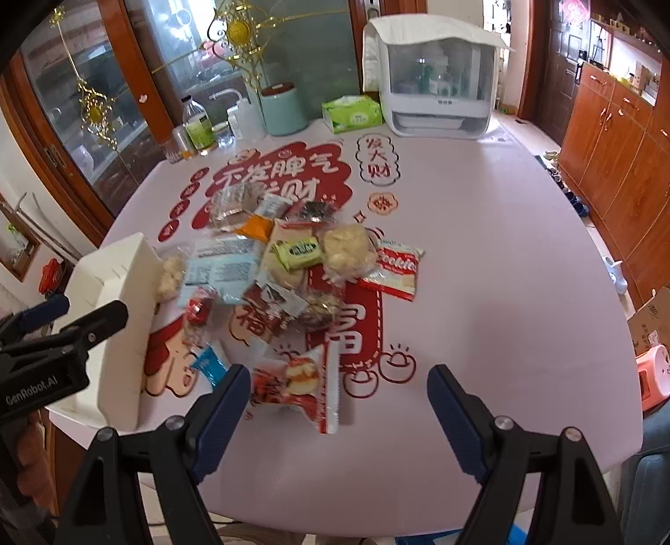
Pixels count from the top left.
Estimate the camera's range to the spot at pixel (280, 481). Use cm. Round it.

Its depth is about 22 centimeters.

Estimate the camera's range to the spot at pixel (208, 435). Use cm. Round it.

Around 7 centimeters.

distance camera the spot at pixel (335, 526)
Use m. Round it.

That's 0.19 meters.

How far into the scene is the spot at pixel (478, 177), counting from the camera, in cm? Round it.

Close to 46 centimeters.

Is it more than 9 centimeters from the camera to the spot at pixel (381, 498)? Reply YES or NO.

YES

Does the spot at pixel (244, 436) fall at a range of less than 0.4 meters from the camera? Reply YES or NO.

YES

